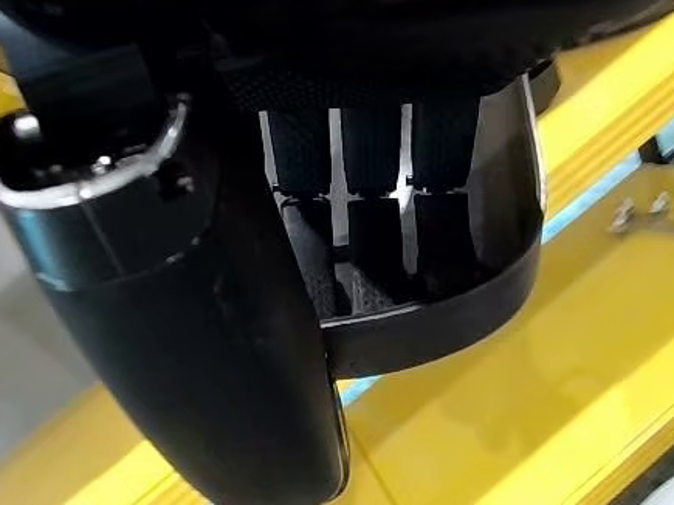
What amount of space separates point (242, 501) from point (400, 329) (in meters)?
0.041

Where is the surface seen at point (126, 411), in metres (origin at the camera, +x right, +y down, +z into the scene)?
(-0.032, 0.024, 0.069)

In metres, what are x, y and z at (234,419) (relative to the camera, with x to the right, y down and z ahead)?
(-0.015, 0.025, 0.069)

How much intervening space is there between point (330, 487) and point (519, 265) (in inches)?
2.21

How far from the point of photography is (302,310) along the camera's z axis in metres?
0.071

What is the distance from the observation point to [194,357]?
6.0 centimetres

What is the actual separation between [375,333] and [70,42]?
0.062 metres

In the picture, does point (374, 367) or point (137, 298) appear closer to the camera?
point (137, 298)

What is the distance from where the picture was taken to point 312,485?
84mm

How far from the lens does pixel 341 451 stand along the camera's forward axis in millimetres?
87

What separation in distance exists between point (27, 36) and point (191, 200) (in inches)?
0.96

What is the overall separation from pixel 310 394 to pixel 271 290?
0.021 metres

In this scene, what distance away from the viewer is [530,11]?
56 mm

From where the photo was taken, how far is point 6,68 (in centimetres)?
5.2

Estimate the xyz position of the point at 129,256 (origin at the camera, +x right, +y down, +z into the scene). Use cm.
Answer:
(-2.3, 0.0, 5.1)

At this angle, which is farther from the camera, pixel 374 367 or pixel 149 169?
pixel 374 367

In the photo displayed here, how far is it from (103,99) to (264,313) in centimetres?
3.2

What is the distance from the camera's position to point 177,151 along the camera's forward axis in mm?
51

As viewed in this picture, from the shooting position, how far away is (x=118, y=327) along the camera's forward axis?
56mm

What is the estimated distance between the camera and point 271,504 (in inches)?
3.28

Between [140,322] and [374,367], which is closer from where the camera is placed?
[140,322]
